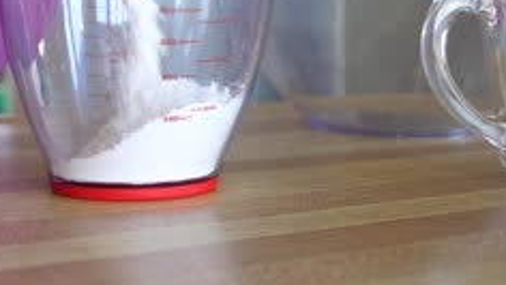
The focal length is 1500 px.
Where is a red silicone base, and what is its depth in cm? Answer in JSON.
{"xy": [134, 189], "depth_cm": 69.1}
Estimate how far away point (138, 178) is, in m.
0.692
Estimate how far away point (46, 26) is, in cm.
69.1
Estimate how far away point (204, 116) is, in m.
0.699
